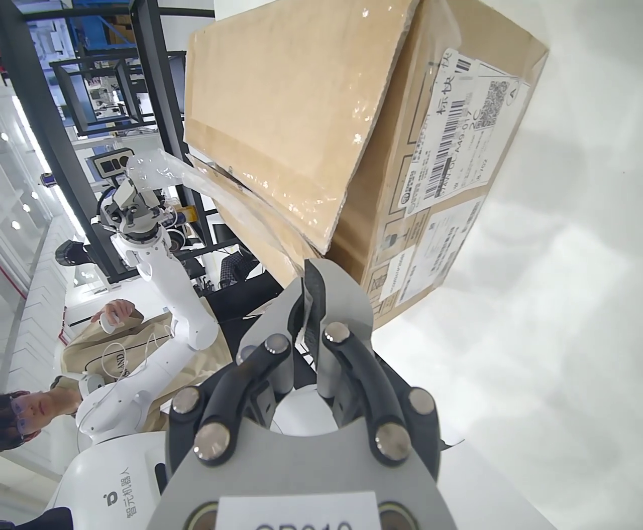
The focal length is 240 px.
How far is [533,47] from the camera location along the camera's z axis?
0.137m

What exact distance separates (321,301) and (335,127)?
0.282ft

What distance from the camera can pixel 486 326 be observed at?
0.270 m

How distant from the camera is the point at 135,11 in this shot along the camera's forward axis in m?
0.710

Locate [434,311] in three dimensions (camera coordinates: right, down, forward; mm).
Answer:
(162, 67, 323)

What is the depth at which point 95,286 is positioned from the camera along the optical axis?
4.286 metres

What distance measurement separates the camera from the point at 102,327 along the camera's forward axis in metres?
0.890

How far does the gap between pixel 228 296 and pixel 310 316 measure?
1029 mm

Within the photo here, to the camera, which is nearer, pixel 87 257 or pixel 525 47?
pixel 525 47

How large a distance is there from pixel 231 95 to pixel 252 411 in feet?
0.756

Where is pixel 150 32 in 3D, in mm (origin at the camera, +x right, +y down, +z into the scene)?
(-449, -637, 605)

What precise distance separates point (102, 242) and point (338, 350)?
0.955 m

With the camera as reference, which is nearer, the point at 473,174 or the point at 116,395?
the point at 473,174

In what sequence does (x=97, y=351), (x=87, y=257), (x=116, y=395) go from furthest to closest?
(x=87, y=257) → (x=97, y=351) → (x=116, y=395)

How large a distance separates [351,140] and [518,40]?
0.410 feet

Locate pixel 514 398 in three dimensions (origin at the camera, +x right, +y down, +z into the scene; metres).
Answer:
(0.233, 0.157, 0.267)

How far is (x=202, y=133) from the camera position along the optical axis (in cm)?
26.3

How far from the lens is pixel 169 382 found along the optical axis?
0.636 metres

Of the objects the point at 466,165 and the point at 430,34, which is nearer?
the point at 430,34

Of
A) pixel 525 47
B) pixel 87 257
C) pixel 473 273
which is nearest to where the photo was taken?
pixel 525 47

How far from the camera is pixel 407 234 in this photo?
16.9 cm

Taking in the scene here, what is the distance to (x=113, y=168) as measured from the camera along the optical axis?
0.397 m

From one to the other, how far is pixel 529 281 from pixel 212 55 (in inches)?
14.49
